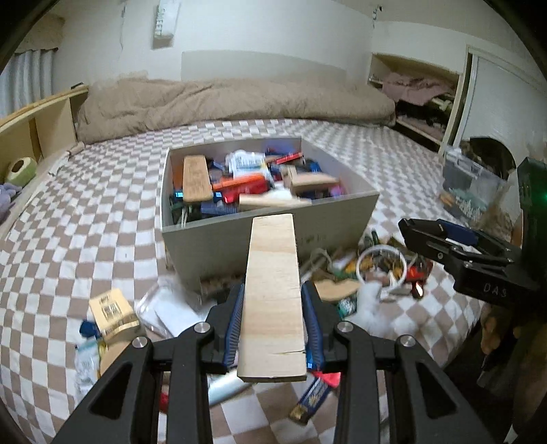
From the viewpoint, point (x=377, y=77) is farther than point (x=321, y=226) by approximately 99.9 cm.
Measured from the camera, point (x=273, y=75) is 111.3 cm away.
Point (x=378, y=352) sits 6.1 cm from the camera.
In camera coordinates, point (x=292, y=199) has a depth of 27.9 cm.
